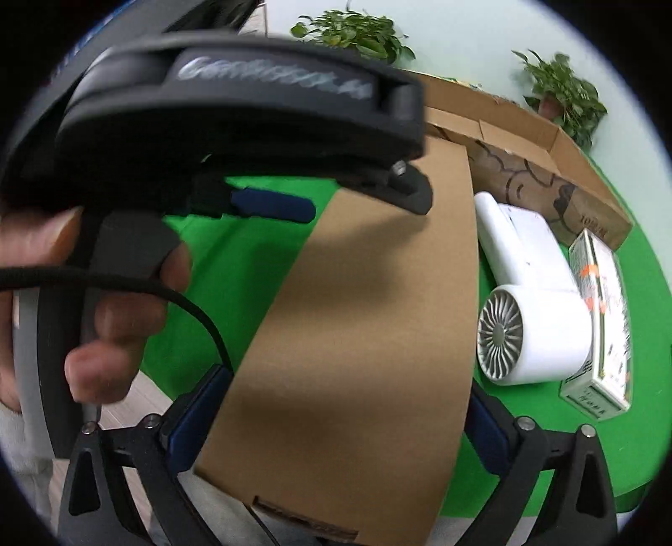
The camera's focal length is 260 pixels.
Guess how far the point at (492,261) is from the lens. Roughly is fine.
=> around 17 cm
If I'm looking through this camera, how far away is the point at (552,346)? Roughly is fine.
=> around 10 cm
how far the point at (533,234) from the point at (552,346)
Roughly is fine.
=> around 12 cm
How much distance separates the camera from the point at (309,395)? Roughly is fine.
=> around 8 cm
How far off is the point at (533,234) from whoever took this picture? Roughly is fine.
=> around 17 cm
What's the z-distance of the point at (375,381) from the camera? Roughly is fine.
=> around 9 cm
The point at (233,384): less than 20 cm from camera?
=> yes
